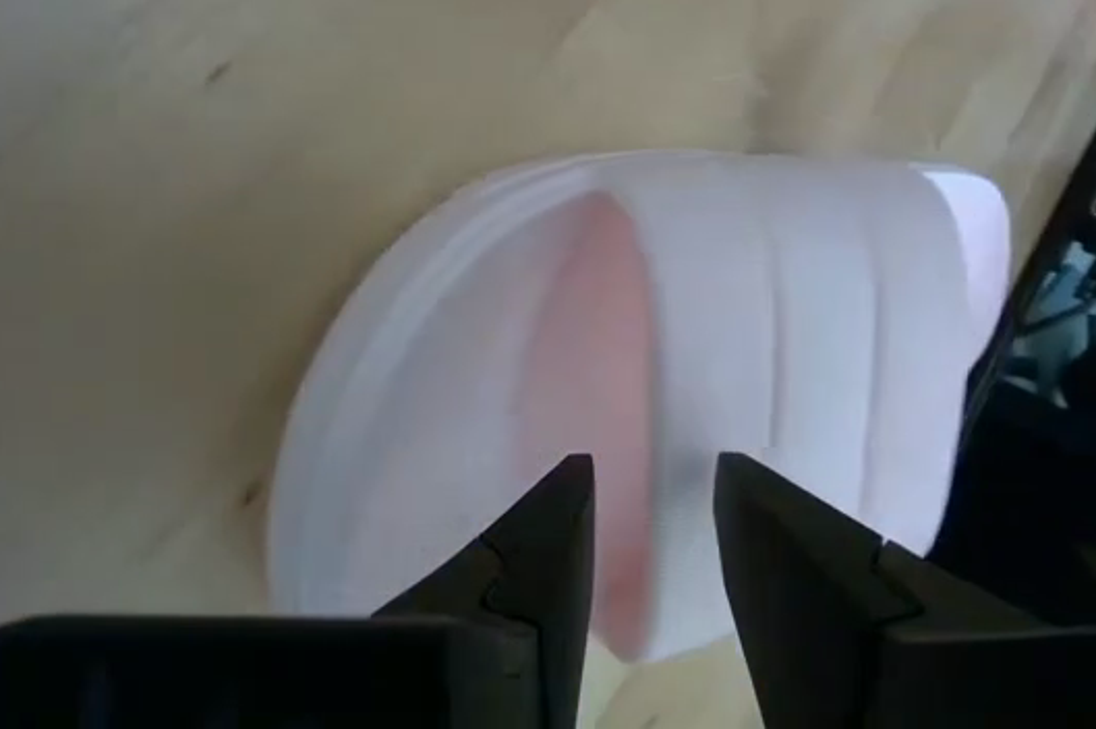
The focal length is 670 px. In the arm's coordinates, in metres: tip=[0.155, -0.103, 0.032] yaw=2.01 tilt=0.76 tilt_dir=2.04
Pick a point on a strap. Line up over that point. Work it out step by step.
Strap: pixel (821, 276)
Going straight down, the gripper lands at: (518, 424)
Gap right in the image ≈ 0.036 m
Gap up in the image ≈ 0.030 m
Image right, in the arm's axes = (cos(yaw), sin(yaw)) = (cos(2.01), sin(2.01)) = (-0.425, 0.905)
Image up, in the arm's axes = (-sin(yaw), cos(yaw)) = (-0.905, -0.425)
Move = gap right × image right + gap up × image up = 0.036 × (-0.425, 0.905) + 0.030 × (-0.905, -0.425) = (-0.042, 0.020) m
New position = tip + move = (0.155, -0.103) + (-0.042, 0.020) = (0.113, -0.083) m
Length of the move = √((-0.042)² + 0.020²) = 0.047 m
Lined up before moving (within 0.02 m)? 0.047 ≥ 0.02, so no
